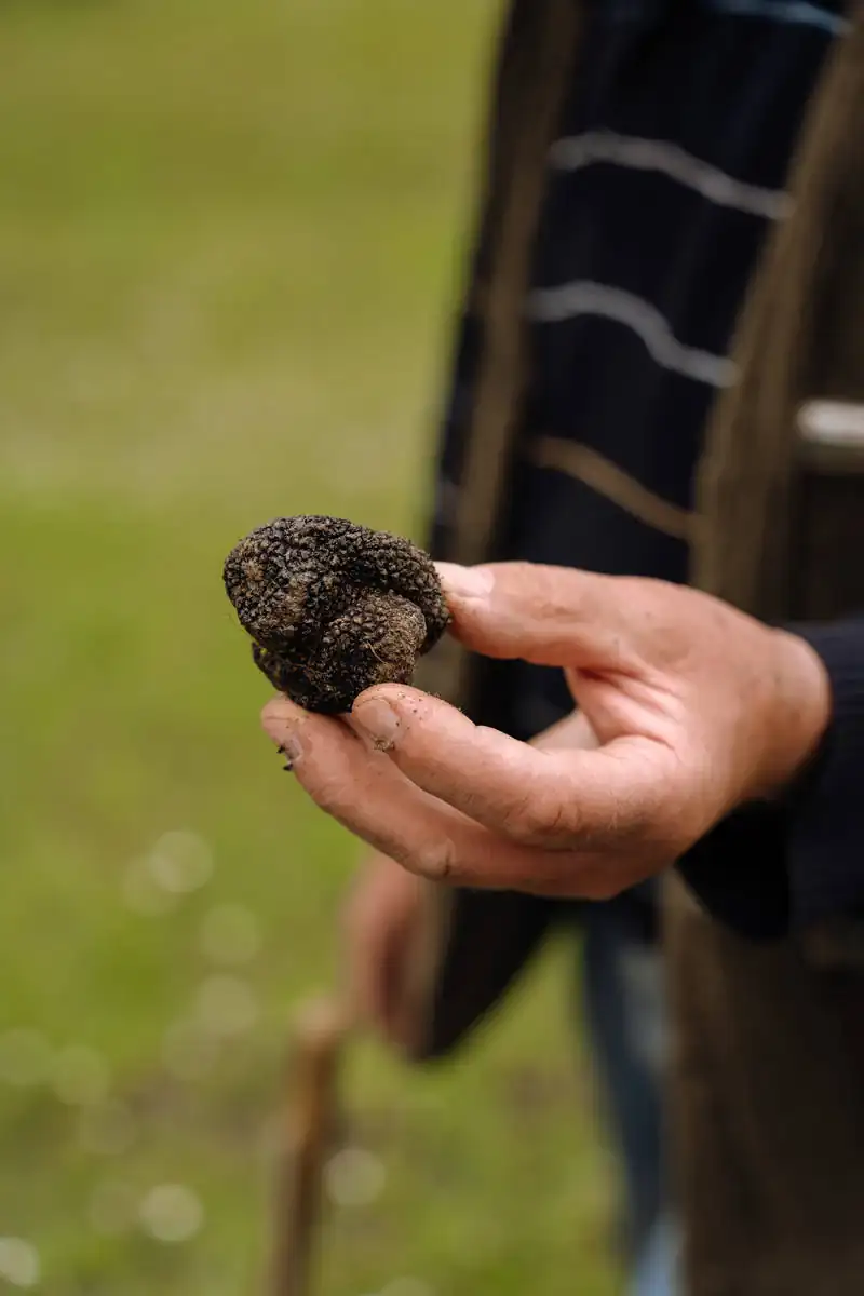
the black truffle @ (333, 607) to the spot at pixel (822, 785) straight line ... 142 millimeters
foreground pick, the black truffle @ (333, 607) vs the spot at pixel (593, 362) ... the black truffle @ (333, 607)
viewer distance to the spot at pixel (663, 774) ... 501 millimeters
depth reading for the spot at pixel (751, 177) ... 684 millimeters
